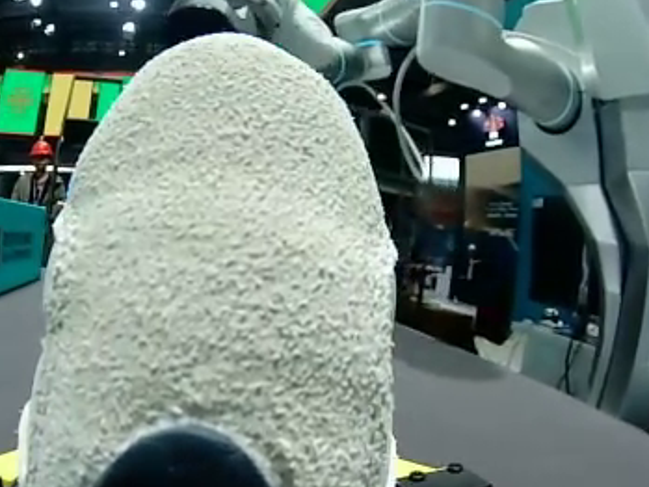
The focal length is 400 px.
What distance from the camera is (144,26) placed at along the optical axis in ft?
15.229

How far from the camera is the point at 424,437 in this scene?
20.9 cm

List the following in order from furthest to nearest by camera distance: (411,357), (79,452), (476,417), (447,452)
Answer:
(411,357) > (476,417) > (447,452) > (79,452)

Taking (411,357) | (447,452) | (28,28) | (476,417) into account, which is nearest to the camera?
(447,452)

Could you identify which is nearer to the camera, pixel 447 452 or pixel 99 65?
pixel 447 452

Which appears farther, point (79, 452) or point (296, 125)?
point (296, 125)

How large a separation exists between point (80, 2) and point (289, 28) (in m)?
5.461

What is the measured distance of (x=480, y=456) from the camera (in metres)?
0.188

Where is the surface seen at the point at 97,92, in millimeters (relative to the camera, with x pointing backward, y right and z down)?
(-2253, -1456, -1120)

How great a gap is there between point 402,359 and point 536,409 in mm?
157

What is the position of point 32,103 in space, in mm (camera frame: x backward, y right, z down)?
(-4037, -3714, -2135)

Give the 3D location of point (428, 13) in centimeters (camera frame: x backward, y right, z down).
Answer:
(-46.3, 16.3, -31.3)

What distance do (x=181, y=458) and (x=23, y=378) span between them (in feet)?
0.730

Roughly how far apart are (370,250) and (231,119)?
1.34 inches

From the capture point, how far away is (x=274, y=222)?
0.063 metres

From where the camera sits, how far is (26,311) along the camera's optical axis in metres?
0.347

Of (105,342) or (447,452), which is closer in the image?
(105,342)

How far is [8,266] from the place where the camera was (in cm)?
43.0

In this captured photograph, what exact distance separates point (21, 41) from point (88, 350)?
20.860ft

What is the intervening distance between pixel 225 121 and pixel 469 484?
8.9cm

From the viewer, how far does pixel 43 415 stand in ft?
0.153

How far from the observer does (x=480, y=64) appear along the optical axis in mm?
477

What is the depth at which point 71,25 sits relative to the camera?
13.640ft
